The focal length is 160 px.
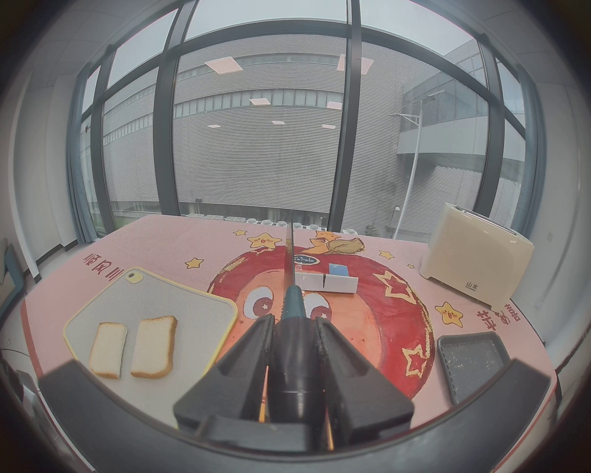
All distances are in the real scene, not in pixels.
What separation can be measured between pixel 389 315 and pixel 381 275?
10.2 centimetres

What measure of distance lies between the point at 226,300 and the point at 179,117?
5.159 ft

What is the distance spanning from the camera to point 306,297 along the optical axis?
0.23 m

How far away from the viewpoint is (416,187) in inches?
39.48

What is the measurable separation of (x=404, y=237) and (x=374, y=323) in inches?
49.89

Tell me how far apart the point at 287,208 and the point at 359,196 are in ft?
1.78

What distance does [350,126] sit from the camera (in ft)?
2.67

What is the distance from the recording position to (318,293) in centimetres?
24.3

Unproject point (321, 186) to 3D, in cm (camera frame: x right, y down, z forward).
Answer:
(20.8, -36.5, 112.9)

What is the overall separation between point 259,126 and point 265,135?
0.258ft

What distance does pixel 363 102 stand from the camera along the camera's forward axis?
80.3 centimetres

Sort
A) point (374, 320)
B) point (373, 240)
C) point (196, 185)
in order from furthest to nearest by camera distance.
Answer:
point (196, 185) → point (373, 240) → point (374, 320)

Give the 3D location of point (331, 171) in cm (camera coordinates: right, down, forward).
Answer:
(27.1, -46.2, 107.8)

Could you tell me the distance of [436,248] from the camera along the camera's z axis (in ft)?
0.85

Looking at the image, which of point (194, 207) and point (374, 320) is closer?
point (374, 320)

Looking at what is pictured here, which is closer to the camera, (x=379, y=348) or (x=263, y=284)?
(x=379, y=348)

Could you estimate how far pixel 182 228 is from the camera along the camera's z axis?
41.8 cm

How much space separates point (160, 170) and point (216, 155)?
20.87 inches

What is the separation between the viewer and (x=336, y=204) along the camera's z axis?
1.02 m

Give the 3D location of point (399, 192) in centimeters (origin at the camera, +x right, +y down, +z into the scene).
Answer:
(78.6, -32.7, 103.5)

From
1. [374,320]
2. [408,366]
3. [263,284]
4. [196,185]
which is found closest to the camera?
[408,366]

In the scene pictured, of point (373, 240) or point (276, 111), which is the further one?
point (276, 111)

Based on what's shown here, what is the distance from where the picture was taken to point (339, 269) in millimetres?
301
